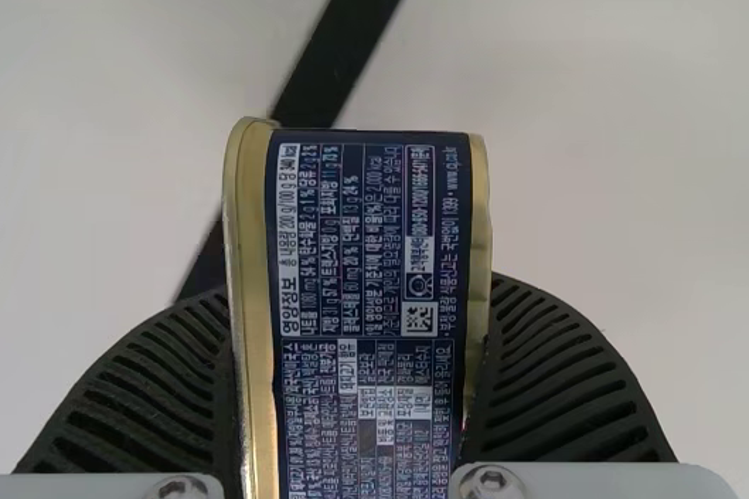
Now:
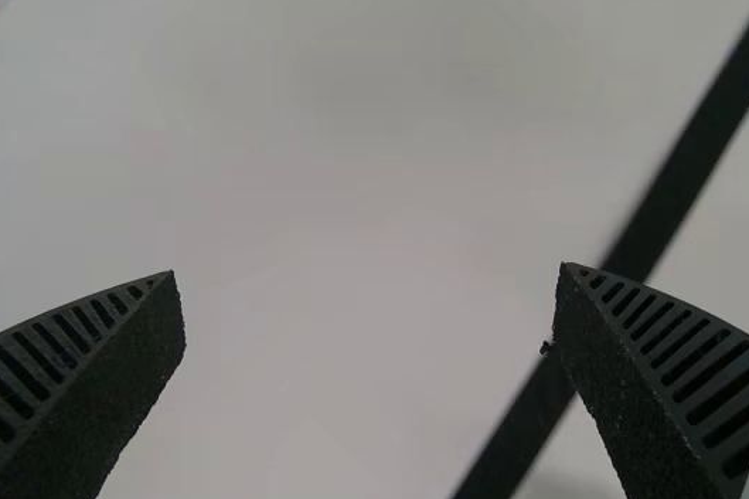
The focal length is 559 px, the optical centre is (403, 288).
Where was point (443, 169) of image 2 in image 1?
out of view
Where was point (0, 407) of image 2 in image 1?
on the gripper
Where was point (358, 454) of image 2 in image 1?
[114, 105]
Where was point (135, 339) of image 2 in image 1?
on the gripper
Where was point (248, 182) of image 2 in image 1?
out of view
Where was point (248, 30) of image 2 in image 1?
out of view
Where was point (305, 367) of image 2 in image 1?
out of view
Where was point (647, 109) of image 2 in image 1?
out of view
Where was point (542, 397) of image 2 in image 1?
[343, 13]
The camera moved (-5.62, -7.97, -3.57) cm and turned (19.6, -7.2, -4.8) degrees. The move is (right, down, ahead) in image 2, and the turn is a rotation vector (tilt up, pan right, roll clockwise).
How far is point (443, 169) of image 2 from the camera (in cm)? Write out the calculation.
Same point in image 1: out of view, so can't triangulate
Depth by eye: about 28.7 cm
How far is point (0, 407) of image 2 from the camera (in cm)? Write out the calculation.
Same point in image 1: it moves with the camera, so can't triangulate
Depth by eye: about 7.5 cm
